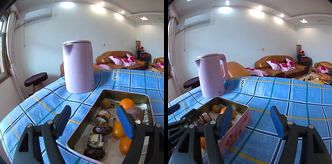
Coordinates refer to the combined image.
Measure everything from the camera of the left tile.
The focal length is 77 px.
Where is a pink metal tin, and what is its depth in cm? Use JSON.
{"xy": [121, 92], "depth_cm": 22.6}
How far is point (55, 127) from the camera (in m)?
0.063
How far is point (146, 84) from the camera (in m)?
0.303
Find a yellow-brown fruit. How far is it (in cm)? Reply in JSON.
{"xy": [105, 103], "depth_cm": 22.0}
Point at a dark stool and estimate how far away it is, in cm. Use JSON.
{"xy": [35, 79], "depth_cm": 121.0}
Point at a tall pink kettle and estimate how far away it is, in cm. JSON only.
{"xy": [78, 66], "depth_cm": 27.7}
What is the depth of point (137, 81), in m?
0.323
